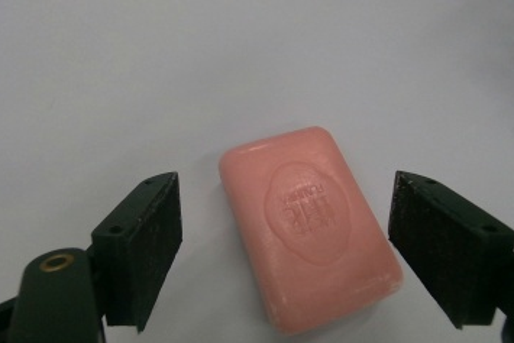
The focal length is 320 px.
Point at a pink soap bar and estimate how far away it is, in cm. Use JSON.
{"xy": [326, 268], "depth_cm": 11.4}
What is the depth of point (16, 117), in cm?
17.0
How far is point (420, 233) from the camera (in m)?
0.084
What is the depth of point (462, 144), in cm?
17.3
